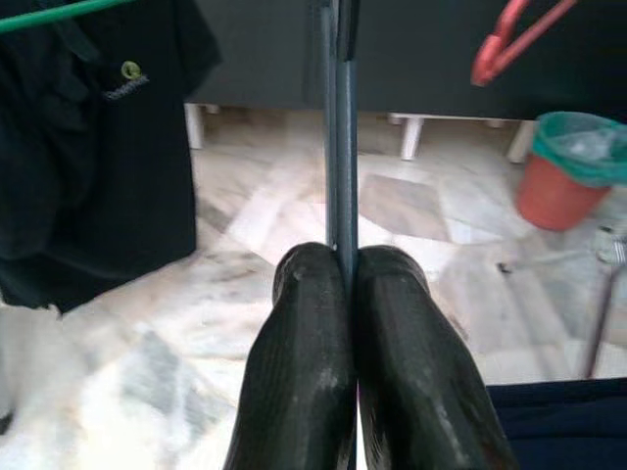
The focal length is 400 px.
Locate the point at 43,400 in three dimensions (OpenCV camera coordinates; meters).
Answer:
(-0.538, 0.327, 0.762)

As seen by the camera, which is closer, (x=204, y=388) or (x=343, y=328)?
(x=343, y=328)

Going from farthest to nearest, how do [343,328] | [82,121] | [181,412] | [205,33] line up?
[181,412]
[205,33]
[82,121]
[343,328]

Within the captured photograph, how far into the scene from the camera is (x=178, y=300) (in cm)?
92.4

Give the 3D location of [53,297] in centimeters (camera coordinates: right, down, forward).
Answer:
(-44.3, 10.6, 65.1)

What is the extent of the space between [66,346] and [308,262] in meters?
0.958

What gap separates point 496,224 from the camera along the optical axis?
3.746 ft

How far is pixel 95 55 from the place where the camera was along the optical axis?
0.468 m

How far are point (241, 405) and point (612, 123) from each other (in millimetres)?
1317

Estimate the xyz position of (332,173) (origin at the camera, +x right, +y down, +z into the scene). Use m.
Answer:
(0.003, -0.014, 0.090)

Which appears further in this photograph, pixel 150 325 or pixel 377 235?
pixel 377 235

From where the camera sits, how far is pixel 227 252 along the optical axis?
3.391 ft

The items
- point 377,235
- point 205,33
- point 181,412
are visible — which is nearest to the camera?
point 205,33

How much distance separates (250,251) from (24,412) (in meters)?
0.565

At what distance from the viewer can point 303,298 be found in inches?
2.69

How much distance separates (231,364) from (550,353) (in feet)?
2.285

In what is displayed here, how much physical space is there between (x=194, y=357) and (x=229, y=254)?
291 mm

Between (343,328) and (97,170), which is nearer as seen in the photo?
(343,328)

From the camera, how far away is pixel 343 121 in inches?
3.51

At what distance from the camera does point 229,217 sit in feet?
3.693

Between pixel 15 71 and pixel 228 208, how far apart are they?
29.04 inches

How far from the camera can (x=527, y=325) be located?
91.3 centimetres

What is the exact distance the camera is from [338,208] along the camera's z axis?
88 mm
